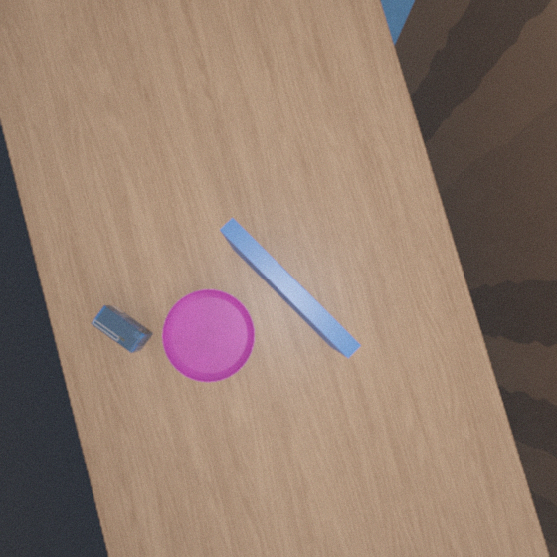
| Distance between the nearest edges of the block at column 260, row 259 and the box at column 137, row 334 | 16.6 cm |
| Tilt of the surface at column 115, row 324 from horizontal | 0 deg |
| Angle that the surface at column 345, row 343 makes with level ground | 0 deg |
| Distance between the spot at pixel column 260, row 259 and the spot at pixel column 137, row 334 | 22.5 cm |
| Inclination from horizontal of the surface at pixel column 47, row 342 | 90 deg |
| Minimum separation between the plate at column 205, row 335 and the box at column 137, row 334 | 1.5 cm |
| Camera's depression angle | 86 deg |
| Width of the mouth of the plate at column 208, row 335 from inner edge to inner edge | 12.9 cm |
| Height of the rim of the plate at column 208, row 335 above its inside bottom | 1.0 cm |
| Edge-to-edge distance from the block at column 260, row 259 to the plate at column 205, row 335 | 4.5 cm |
